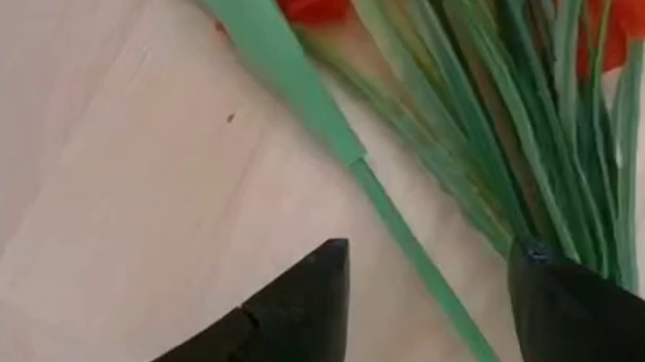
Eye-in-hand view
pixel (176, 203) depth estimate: 14 cm
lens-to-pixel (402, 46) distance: 13 cm
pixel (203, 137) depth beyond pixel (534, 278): 6 cm
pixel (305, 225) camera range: 14 cm
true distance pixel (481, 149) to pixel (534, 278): 5 cm
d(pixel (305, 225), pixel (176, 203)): 3 cm
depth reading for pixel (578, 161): 12 cm
